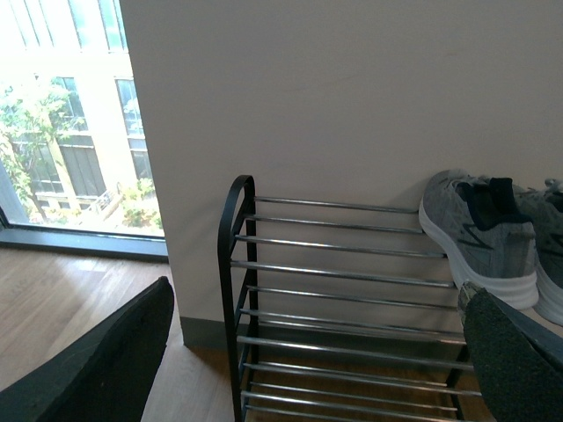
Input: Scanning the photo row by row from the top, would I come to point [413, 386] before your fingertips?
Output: No.
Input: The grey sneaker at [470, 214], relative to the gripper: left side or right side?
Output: With the gripper as reference, the grey sneaker at [470, 214] sits to the right.
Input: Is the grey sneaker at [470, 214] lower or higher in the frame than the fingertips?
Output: In the frame, the grey sneaker at [470, 214] appears higher than the fingertips.
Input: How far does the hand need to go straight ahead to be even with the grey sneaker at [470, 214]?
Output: Projected onto the approach axis, the distance from the fingertips to the grey sneaker at [470, 214] comes to 24.4 centimetres.
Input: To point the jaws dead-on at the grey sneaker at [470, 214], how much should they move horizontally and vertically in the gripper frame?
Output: To center the grey sneaker at [470, 214] on the tool axis, the gripper moves 19.2 centimetres right and 11.5 centimetres down.
